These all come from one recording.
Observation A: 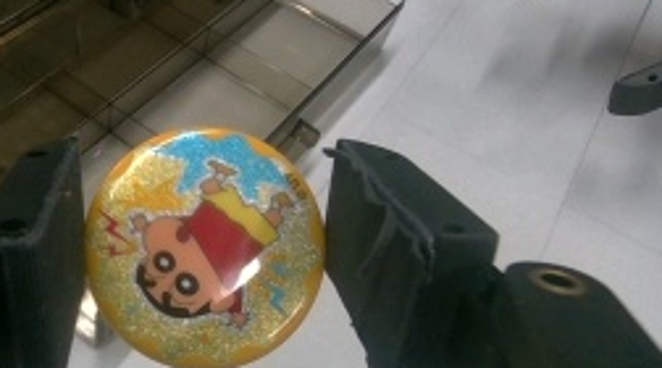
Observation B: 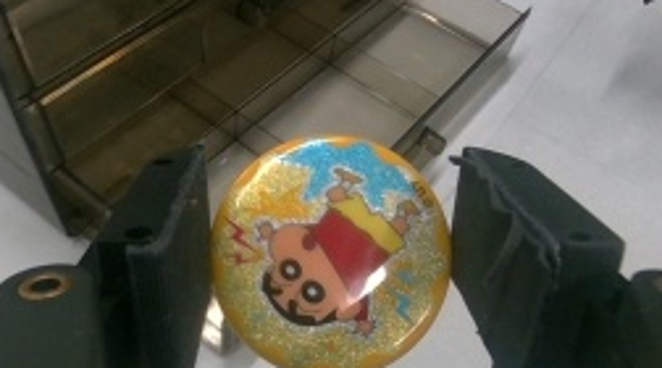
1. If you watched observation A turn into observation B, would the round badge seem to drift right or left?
right
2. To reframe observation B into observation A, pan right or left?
right
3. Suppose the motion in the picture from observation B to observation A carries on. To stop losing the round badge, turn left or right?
left
